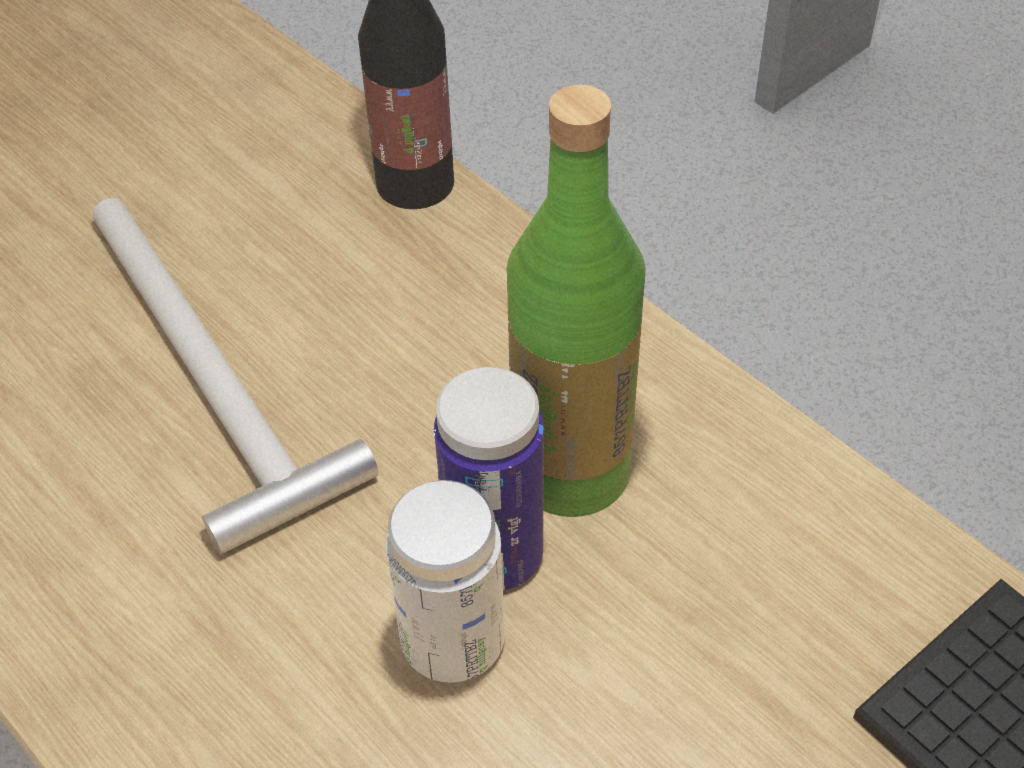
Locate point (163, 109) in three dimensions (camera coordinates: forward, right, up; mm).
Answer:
(1167, -280, 221)

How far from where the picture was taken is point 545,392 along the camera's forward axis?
0.82 metres

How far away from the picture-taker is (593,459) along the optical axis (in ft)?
2.85

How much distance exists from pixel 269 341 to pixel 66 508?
18.0 centimetres

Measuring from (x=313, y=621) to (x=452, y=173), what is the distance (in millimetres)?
383

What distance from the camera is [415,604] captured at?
775mm

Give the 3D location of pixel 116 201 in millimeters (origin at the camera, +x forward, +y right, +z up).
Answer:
(1067, -291, 134)

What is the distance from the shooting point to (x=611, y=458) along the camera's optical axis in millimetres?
877

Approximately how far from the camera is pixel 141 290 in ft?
3.34

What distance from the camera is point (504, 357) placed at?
3.270 ft

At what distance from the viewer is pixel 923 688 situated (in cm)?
81.6

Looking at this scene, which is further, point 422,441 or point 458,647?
point 422,441

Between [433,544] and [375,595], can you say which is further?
[375,595]

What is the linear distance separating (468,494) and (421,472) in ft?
0.55

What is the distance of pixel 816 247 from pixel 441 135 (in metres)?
1.10

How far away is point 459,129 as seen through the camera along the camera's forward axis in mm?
2211

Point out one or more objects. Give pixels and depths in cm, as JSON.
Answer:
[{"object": "hammer", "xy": [231, 403], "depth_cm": 94.3}]

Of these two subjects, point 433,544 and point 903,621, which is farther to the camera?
point 903,621
